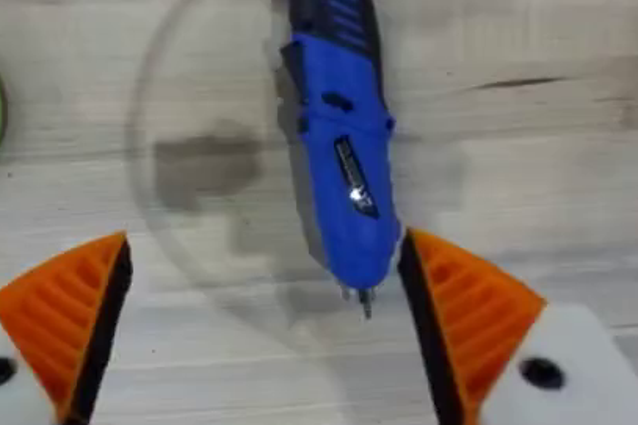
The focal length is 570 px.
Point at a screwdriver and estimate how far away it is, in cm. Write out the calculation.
Position in the image: (337, 119)
Edges: (300, 135), (392, 119)
Apparent size = √((392 − 300)² + (135 − 119)²) = 93 px
True size ≈ 5.3 cm
Depth = focal length × true size ÷ apparent size = 570 × 5.3 ÷ 93 = 32.5 cm
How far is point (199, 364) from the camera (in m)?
0.396
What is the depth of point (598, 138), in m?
0.365
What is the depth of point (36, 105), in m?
0.343
